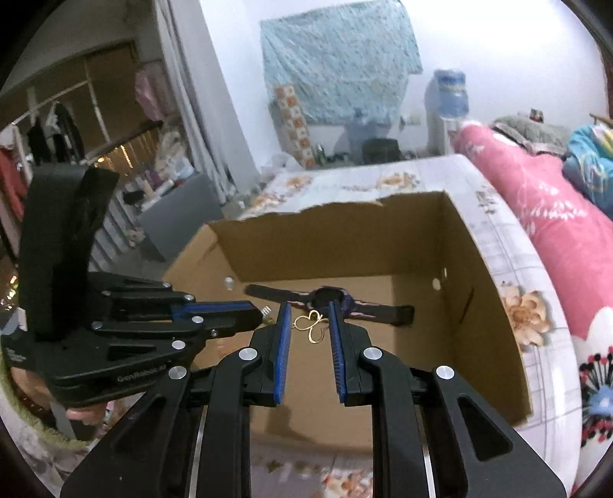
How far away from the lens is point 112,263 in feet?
5.68

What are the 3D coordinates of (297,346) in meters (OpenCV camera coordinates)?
(-0.018, 0.105, 0.247)

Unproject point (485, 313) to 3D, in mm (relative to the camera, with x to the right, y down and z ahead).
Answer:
(116, 41, 124)

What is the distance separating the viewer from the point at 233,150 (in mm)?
1665

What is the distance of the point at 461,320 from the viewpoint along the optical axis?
0.17m

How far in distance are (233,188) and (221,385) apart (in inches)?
80.72

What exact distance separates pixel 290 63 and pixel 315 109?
50.5 centimetres

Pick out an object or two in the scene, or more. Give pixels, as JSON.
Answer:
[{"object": "thin gold wire ornament", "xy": [311, 323]}]

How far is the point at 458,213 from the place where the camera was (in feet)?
0.58

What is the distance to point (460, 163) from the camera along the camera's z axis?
0.48 metres

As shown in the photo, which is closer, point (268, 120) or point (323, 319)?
point (323, 319)

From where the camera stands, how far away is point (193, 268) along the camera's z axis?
0.26 metres

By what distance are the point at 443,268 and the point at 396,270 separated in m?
0.06

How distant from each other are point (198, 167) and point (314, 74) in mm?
1232

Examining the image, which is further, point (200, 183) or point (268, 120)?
point (268, 120)

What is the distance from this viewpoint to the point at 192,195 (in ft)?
4.58

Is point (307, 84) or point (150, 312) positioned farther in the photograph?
point (307, 84)

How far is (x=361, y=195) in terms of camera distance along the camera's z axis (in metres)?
0.48
